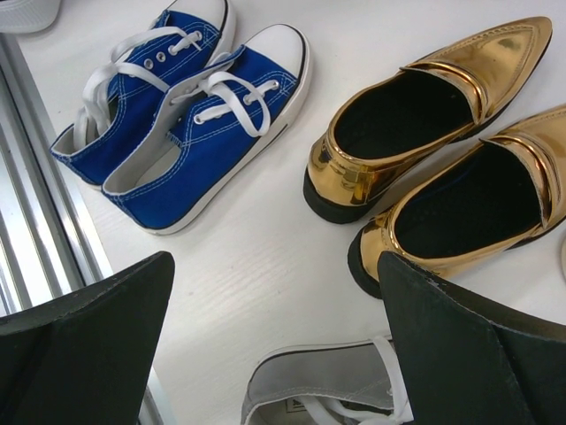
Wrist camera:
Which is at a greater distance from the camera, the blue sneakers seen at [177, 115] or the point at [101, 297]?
the blue sneakers seen at [177, 115]

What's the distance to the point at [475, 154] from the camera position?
0.266 m

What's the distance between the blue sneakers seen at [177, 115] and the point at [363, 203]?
0.178 m

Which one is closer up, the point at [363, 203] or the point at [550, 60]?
the point at [363, 203]

